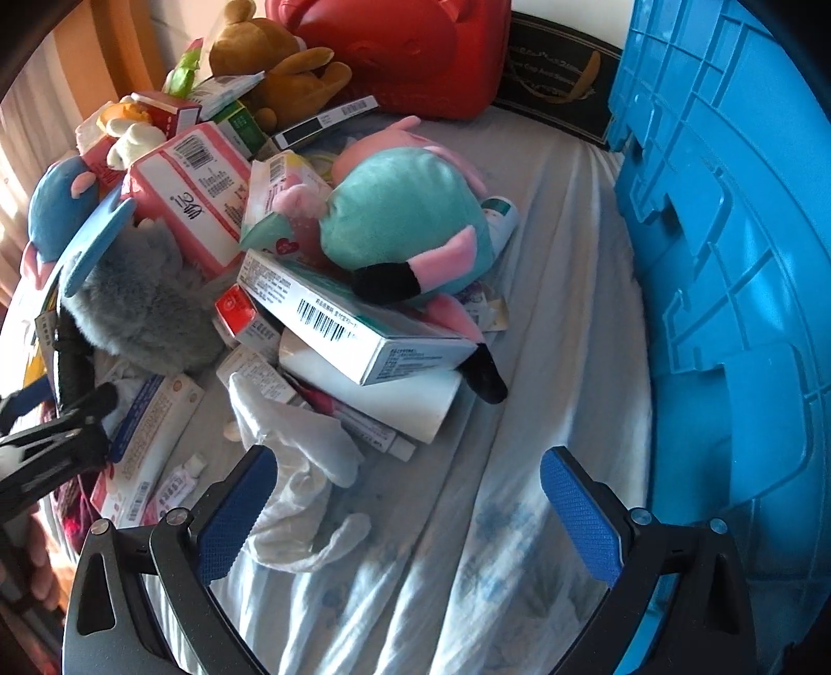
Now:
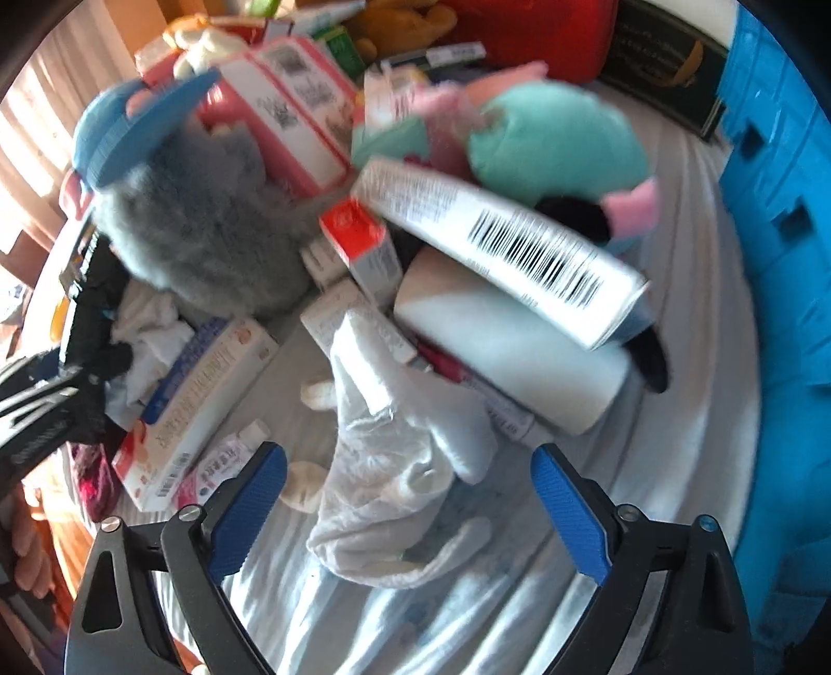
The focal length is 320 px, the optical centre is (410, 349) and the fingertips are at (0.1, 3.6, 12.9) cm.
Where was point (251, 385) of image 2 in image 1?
[186, 424]
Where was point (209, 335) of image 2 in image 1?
[152, 388]
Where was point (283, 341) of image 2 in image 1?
[208, 388]
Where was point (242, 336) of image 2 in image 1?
[176, 386]
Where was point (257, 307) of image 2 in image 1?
[184, 365]
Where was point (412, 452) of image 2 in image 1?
[297, 465]
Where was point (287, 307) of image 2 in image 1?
[209, 362]
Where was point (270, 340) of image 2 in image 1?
[198, 388]
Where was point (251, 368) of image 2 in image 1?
[185, 411]
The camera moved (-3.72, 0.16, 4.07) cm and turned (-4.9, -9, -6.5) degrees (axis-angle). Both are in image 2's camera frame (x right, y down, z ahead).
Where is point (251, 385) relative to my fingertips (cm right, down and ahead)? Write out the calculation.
In image 1: (186, 424)
Lens distortion: too large to triangulate
Depth ≈ 13.8 cm
Right of the camera ≈ -7.6 cm
Down from the camera ≈ 1.7 cm
From the fingertips = (right, down, depth) − fingertips = (-7.6, 1.7, 13.8) − (0.1, 3.6, 12.9) = (-7.7, -1.9, 0.9) cm
Between the fingers? no
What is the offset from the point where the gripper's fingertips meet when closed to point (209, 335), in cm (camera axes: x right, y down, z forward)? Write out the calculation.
In image 1: (152, 388)
Lens distortion: too large to triangulate
Depth ≈ 13.5 cm
Right of the camera ≈ -9.9 cm
Down from the camera ≈ -0.7 cm
From the fingertips = (right, down, depth) − fingertips = (-9.9, -0.7, 13.5) − (0.1, 3.6, 12.9) = (-10.0, -4.3, 0.6) cm
Between the fingers? no
